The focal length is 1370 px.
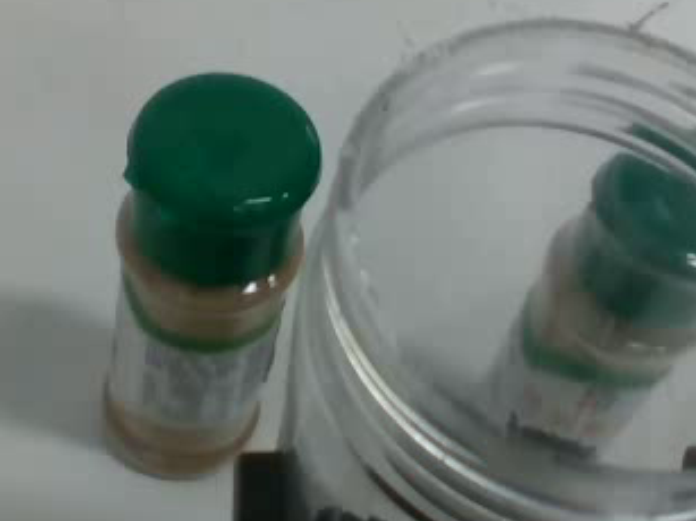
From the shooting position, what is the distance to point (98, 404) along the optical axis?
1.094 ft

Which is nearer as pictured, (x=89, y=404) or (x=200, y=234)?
(x=200, y=234)

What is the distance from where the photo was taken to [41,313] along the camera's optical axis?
346 millimetres

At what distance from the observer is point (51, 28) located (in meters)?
0.41

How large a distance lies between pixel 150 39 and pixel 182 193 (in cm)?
17.2

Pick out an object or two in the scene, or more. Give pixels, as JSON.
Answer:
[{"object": "jar", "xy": [574, 368]}]

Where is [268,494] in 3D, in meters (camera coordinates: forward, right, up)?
(0.174, -0.010, -0.030)

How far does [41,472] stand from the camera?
319 millimetres

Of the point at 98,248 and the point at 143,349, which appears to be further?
the point at 98,248

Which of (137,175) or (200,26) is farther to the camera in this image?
(200,26)

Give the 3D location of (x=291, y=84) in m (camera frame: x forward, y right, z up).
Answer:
(0.410, -0.017, 0.052)

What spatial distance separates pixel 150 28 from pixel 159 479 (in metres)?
0.15

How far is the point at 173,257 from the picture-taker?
0.26m

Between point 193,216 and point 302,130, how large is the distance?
2.9 centimetres

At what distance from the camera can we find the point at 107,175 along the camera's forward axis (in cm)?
37.7

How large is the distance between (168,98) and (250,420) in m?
0.09

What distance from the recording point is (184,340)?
280 millimetres

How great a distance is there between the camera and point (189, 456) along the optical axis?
31.8cm
